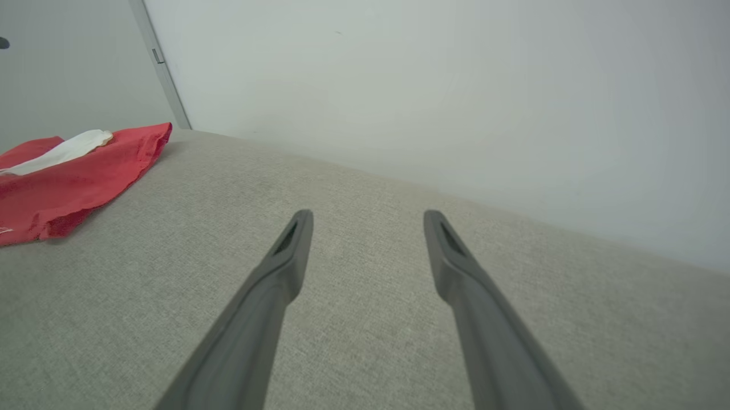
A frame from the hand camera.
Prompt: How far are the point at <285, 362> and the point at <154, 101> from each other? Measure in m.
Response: Around 0.842 m.

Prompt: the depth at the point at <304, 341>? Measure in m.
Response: That's 0.186 m.

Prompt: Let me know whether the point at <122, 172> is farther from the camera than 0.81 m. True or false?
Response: false

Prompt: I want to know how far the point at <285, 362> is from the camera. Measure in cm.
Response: The camera is 17.5 cm from the point at <285, 362>.

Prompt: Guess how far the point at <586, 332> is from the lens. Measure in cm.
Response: Depth: 19.1 cm.

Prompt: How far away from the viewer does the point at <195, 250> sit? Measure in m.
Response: Approximately 0.253 m.

